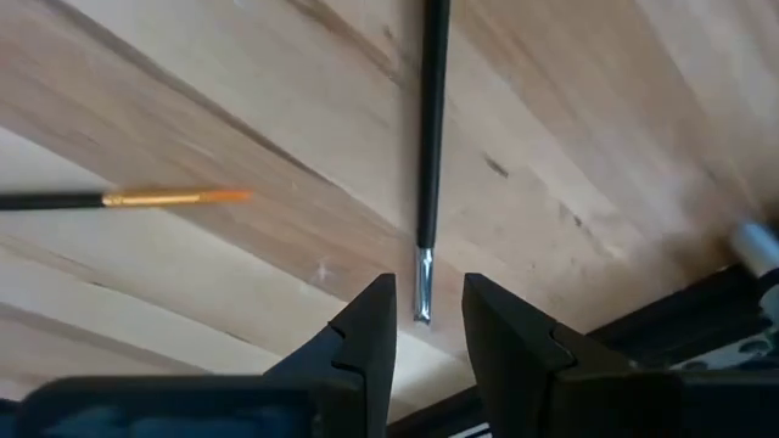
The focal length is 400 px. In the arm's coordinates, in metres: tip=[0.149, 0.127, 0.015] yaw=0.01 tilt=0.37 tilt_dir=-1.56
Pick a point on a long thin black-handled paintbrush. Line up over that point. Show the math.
Long thin black-handled paintbrush: at (429, 145)
Going straight down, the gripper lands at: (429, 220)
Offset right in the image ≈ -0.002 m
Offset up in the image ≈ 0.028 m
Image right, in the arm's axes = (cos(yaw), sin(yaw)) = (cos(0.01), sin(0.01)) = (1.000, 0.010)
Image up, in the arm's axes = (-sin(yaw), cos(yaw)) = (-0.010, 1.000)
Move = offset right × image right + offset up × image up = -0.002 × (1.000, 0.010) + 0.028 × (-0.010, 1.000) = (-0.002, 0.028) m
New position = tip + move = (0.149, 0.127) + (-0.002, 0.028) = (0.147, 0.155) m
Length of the move = √((-0.002)² + 0.028²) = 0.028 m
Lined up before the move (within 0.02 m)? 0.028 ≥ 0.02, so no
